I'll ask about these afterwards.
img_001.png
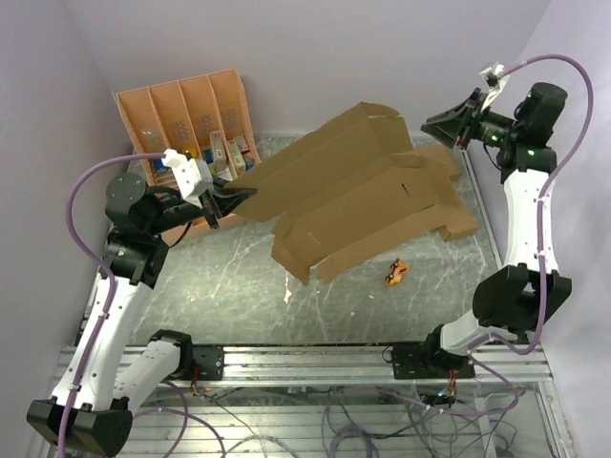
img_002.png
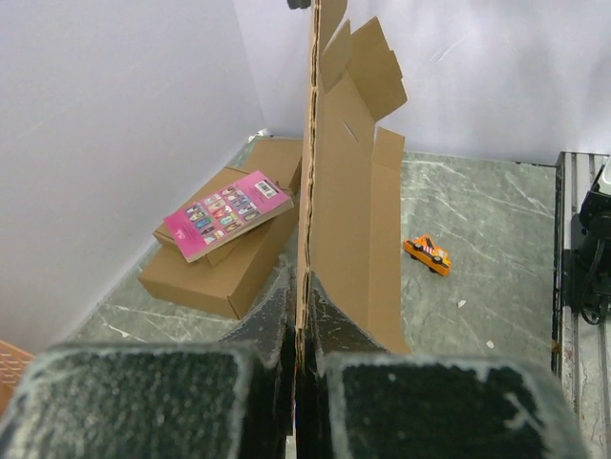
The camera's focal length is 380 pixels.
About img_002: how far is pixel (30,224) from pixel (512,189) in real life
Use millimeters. 835 mm
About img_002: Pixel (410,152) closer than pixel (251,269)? no
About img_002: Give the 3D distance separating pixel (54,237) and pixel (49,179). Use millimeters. 95 mm
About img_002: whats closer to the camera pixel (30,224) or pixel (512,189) pixel (30,224)
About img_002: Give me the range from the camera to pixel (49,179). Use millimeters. 578 mm
